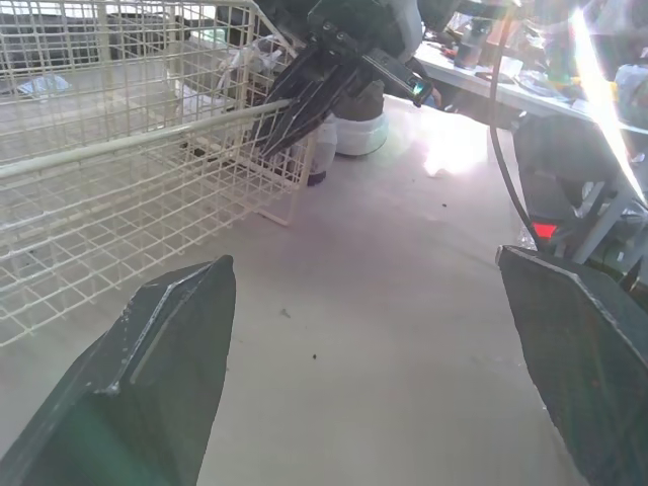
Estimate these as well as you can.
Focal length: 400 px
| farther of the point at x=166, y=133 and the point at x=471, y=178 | point at x=471, y=178 |
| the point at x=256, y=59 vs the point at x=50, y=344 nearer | point at x=50, y=344 |
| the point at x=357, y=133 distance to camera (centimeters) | 44.7 |
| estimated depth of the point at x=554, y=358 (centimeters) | 7.7 |
